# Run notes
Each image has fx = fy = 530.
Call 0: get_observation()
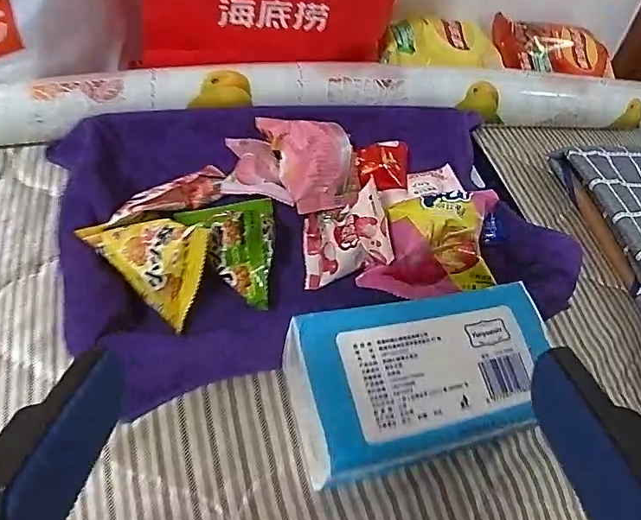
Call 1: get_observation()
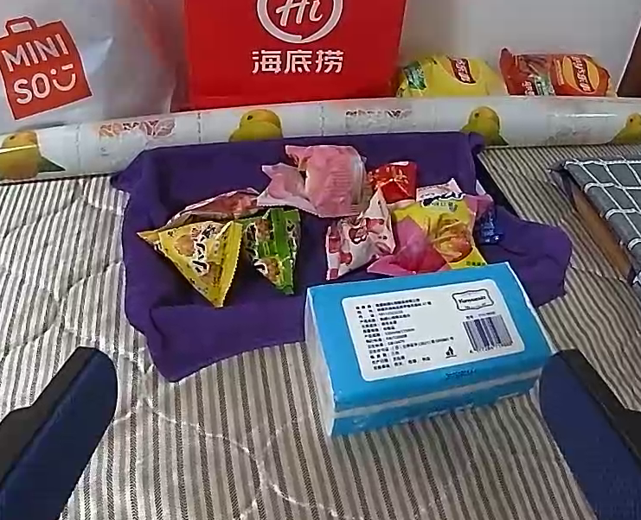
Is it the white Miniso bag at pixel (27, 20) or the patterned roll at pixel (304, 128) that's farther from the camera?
patterned roll

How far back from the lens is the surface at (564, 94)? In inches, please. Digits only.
25.7

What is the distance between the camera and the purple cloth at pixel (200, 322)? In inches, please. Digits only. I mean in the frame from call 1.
14.4

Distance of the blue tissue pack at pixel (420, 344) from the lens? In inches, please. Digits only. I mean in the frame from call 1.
13.2

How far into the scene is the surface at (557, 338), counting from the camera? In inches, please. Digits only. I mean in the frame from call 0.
15.2

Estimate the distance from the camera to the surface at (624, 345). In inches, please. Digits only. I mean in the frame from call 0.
15.3

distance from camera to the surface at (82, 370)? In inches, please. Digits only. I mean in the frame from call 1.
3.9

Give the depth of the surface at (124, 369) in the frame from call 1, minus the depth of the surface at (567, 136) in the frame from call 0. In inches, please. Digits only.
-7.4

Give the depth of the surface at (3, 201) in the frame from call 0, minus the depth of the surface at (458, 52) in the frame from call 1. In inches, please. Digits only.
-12.3

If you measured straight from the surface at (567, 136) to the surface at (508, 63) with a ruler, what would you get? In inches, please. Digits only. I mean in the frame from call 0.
4.5

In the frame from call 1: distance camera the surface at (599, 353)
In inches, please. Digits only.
15.9

